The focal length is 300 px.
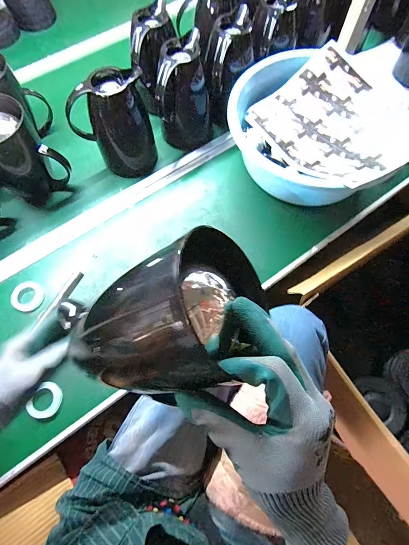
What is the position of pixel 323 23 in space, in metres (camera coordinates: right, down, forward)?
(0.308, -0.643, 0.781)

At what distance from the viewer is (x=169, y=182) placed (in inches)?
28.85

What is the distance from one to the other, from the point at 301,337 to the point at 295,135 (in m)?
0.465

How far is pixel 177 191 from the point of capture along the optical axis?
0.716m

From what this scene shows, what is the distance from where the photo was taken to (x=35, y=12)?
37.00 inches

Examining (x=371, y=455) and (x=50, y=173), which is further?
(x=50, y=173)

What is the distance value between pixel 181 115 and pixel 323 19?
1.526 ft

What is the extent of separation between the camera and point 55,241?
664 millimetres

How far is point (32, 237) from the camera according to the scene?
0.671 m

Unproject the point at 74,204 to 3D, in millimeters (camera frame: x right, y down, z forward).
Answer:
(-301, -157, 699)

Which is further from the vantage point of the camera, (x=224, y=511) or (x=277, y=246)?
(x=277, y=246)

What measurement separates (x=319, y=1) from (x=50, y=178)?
30.81 inches

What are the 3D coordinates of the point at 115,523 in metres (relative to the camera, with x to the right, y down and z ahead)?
(-0.110, 0.310, 0.373)

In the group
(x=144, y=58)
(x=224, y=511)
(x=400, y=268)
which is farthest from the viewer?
(x=400, y=268)

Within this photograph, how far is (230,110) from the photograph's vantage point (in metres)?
0.620

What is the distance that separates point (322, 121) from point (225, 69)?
0.248 metres

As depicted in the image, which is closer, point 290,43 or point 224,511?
point 224,511

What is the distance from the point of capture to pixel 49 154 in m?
0.635

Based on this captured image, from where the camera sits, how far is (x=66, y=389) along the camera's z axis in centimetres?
57.4

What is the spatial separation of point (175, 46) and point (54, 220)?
0.448m

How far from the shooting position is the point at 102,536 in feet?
1.205

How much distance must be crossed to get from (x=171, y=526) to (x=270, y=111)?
776 mm

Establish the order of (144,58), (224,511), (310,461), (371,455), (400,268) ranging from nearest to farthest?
(310,461) < (224,511) < (371,455) < (144,58) < (400,268)
